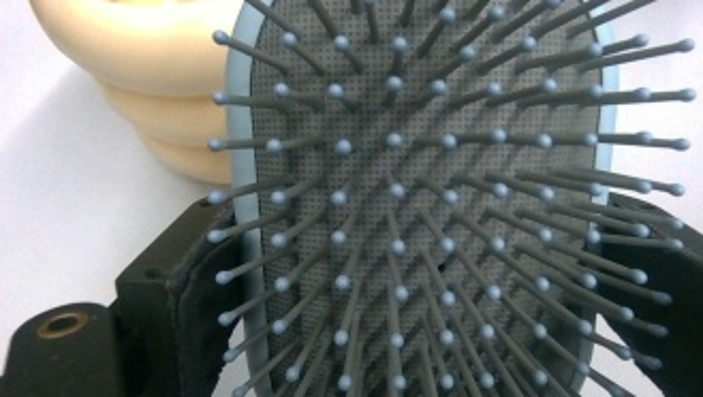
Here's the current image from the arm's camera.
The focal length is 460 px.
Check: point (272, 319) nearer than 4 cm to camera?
no
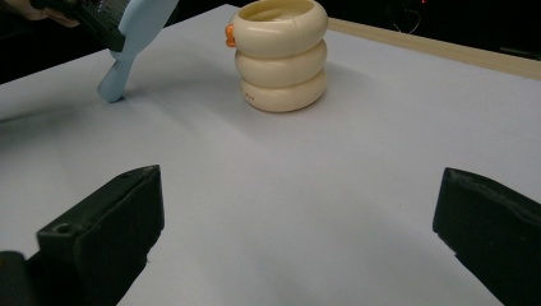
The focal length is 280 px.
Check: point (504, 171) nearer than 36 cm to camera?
yes
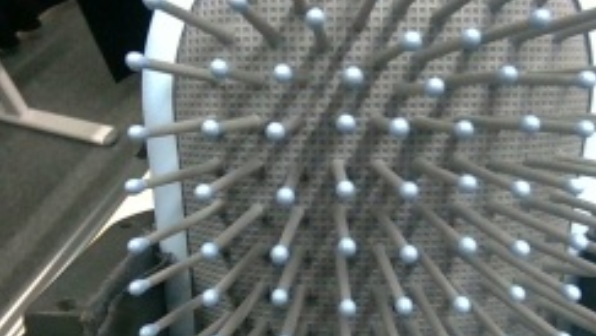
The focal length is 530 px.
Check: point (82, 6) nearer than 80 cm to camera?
no
